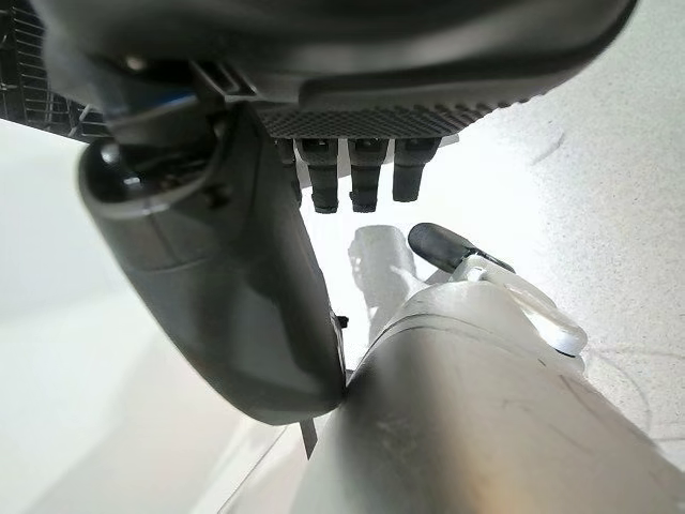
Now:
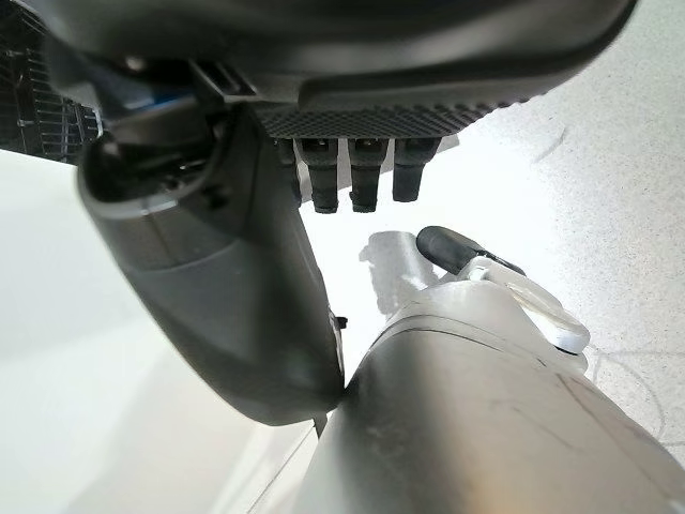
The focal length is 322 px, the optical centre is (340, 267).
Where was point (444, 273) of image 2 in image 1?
[435, 270]
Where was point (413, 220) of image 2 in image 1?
[408, 214]
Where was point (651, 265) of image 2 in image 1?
[635, 273]
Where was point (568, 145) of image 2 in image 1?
[565, 150]
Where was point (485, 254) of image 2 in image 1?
[476, 252]
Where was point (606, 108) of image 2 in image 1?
[604, 116]
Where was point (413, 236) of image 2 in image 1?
[405, 232]
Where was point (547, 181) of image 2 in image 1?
[542, 184]
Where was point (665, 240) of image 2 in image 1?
[650, 250]
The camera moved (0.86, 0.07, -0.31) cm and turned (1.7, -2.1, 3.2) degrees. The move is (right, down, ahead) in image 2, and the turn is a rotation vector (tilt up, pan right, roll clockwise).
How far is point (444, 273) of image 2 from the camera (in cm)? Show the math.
In image 1: (435, 270)
Lens distortion: small
Without the rotation = (435, 270) rotated by (-1.7, 2.1, -3.2) degrees = (448, 274)
Parallax in x = 448 - 444 = 4 px, too small to triangulate
Depth ~ 61.7 cm
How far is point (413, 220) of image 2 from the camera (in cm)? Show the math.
In image 1: (408, 214)
Lens distortion: small
Without the rotation = (408, 214) rotated by (-1.7, 2.1, -3.2) degrees = (417, 219)
Parallax in x = 417 - 413 = 4 px, too small to triangulate
Depth ~ 62.9 cm
